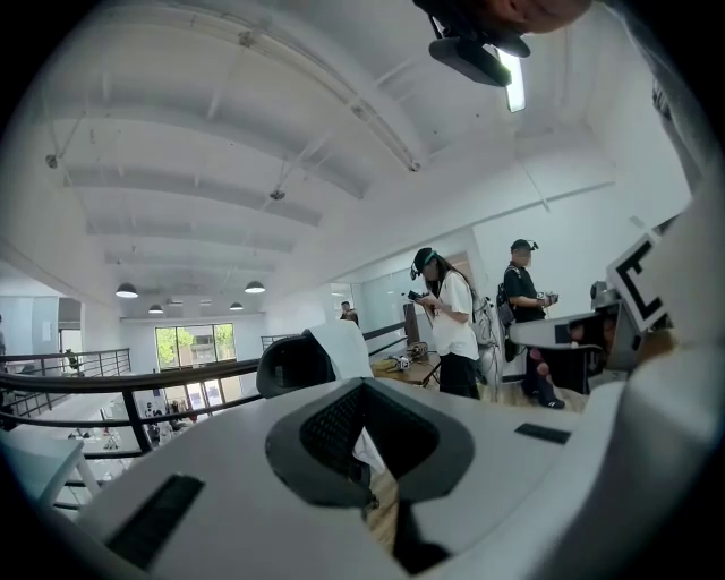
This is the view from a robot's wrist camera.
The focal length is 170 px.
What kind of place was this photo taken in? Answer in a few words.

An indoor upper level with white walls

How far does the spot at (484,175) lie from the point of view of this shot, in m? Round it.

1.8 metres.

Who is nearer to the camera, the point near (414,368) or the spot at (399,288)?

The point near (414,368).

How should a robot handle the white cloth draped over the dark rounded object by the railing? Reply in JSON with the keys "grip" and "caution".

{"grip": "pinch a loose edge of the cloth gently", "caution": "lift slowly so it does not snag or drag the object under it"}

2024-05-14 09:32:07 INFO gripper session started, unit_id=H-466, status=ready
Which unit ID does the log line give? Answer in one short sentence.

The unit ID is H-466.

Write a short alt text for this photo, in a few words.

Fisheye view of people wearing headgear indoors

please estimate depth for the point near (293,364)
I need it in m. Round it.

0.5 metres.

